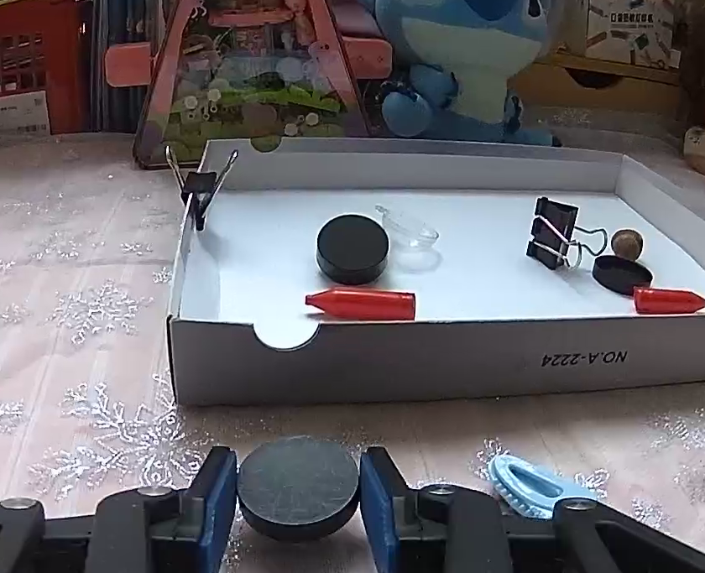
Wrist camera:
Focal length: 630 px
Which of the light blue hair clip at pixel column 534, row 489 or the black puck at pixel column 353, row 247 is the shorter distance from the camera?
the light blue hair clip
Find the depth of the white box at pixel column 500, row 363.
roughly 216 mm
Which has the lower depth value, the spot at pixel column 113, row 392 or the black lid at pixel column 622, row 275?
the spot at pixel column 113, row 392
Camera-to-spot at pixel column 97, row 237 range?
roughly 325 mm
